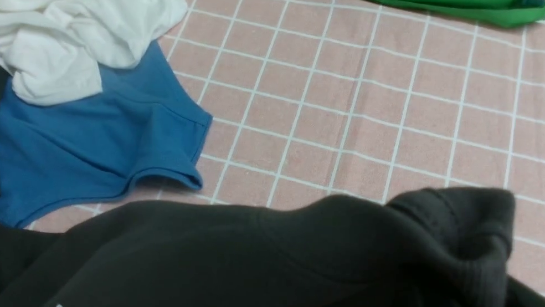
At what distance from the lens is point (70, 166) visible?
457 millimetres

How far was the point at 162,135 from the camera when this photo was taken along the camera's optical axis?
1.455 feet

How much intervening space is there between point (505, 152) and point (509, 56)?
0.348ft

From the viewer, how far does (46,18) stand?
1.667ft

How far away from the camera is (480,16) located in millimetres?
504

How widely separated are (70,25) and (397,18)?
0.34 m

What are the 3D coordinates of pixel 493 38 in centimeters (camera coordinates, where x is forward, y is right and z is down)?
(50.4, 21.6, -11.3)

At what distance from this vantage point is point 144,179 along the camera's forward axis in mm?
457

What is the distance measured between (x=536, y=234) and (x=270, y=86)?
0.27 metres

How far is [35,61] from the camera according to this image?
1.639 ft

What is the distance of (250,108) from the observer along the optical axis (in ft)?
1.60

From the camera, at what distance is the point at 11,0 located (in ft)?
1.70

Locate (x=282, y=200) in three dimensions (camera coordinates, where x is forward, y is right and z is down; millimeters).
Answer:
(442, 9, 42)

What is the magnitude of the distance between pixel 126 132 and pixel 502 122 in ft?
1.13

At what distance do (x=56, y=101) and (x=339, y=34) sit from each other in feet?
0.95

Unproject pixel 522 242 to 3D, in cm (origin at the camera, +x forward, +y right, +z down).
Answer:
(40.9, 20.1, 7.2)

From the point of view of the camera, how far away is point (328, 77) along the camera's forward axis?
49.9 centimetres

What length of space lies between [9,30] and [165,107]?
191 millimetres
